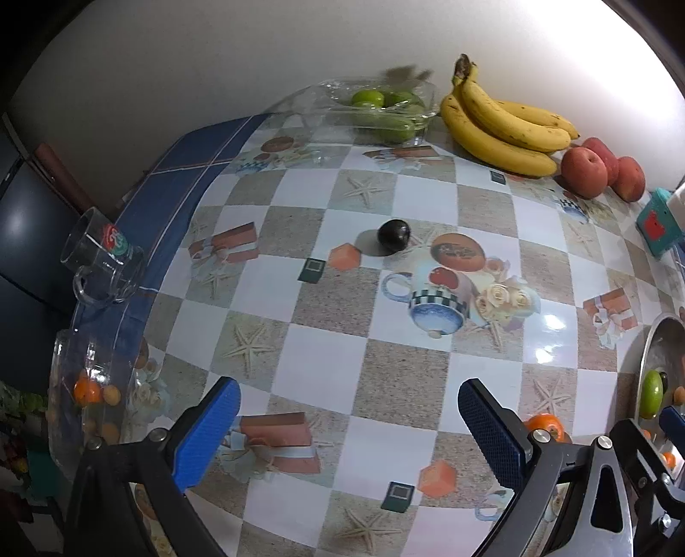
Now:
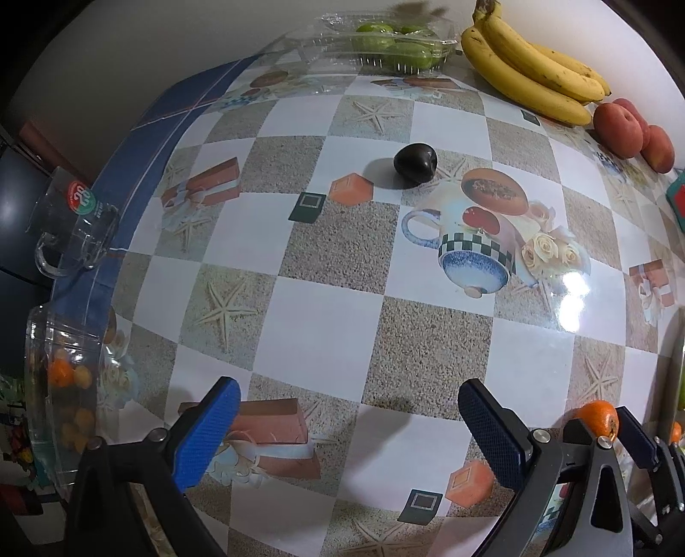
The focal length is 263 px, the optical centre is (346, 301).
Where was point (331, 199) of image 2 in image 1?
[330, 264]
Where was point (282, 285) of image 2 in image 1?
[293, 330]
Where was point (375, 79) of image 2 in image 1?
[366, 151]
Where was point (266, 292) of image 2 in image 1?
[281, 335]
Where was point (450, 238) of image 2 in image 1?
[418, 294]
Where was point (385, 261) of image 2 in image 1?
[369, 313]
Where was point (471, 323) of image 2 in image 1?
[433, 357]
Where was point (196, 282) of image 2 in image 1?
[225, 324]
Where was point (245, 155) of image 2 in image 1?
[261, 221]
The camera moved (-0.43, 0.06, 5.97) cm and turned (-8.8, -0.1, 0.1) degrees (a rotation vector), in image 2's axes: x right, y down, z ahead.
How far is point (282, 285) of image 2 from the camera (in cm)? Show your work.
Same point in image 1: (293, 330)
Lens distortion: small
With the camera's turn undone = (293, 330) rotated by (8.8, 0.1, -0.1) degrees = (294, 290)
Shift in x = 294 − 282 = 12 px
Pixels from centre = 294 − 346 = -52 px
Depth = (focal length × move right − pixels from centre × move ahead) ÷ shift = (263 × (-0.43) − (-52) × 5.97) ÷ 12 = (-113.09 − (-310.44)) ÷ 12 = 197.35 ÷ 12 = 16.4 cm
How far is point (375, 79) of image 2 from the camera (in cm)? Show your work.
Same point in image 1: (366, 151)
Lens distortion: too large to triangulate
Depth by eye ≈ 20.4 cm
